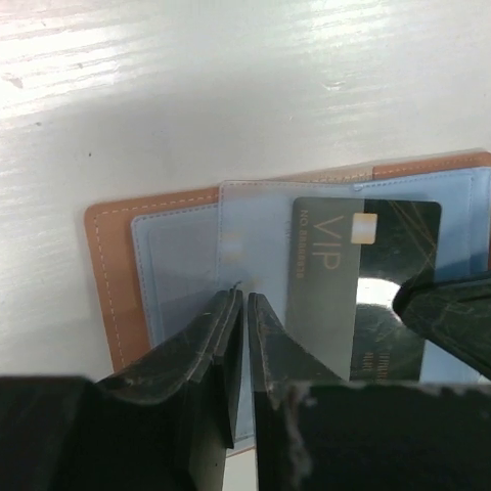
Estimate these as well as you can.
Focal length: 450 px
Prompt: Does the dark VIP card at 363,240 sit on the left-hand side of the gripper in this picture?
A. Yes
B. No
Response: B

